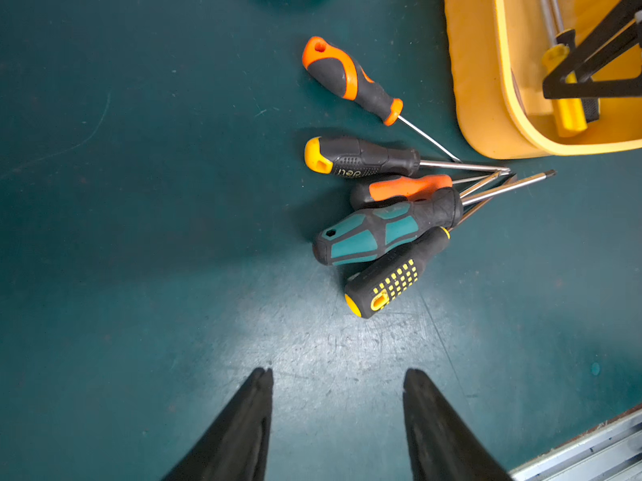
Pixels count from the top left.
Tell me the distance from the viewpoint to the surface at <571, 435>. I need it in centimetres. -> 24.6
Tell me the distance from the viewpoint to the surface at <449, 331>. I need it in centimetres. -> 22.3
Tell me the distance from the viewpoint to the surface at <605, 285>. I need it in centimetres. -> 25.1
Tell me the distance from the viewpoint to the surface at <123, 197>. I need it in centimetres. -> 18.4
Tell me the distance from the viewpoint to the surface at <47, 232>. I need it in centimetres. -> 17.7
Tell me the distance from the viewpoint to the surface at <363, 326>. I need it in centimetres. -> 21.1
